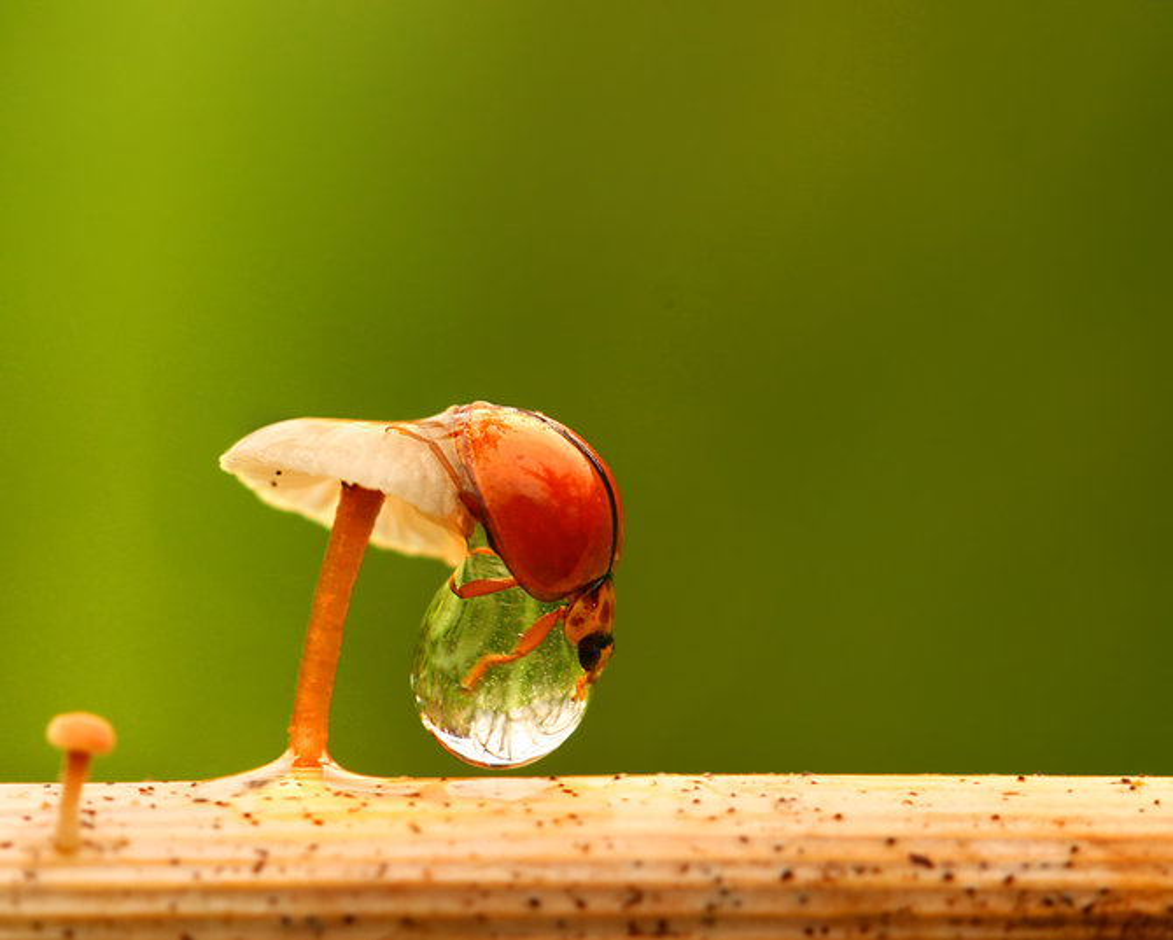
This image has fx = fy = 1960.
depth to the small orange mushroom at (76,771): 5 centimeters
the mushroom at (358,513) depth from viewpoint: 6 centimeters
